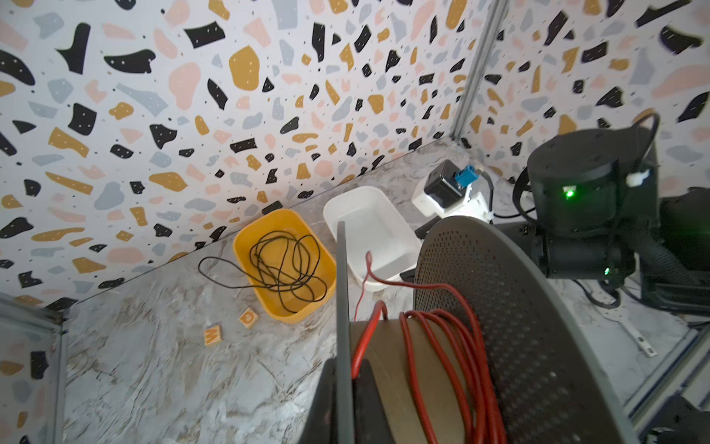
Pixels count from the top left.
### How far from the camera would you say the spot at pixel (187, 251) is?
635 millimetres.

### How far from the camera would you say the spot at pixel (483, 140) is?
810 millimetres.

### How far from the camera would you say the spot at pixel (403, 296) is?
547 millimetres.

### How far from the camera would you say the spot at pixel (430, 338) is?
119 millimetres.

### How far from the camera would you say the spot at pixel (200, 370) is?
478 millimetres.

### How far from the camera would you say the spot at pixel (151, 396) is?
457 millimetres.

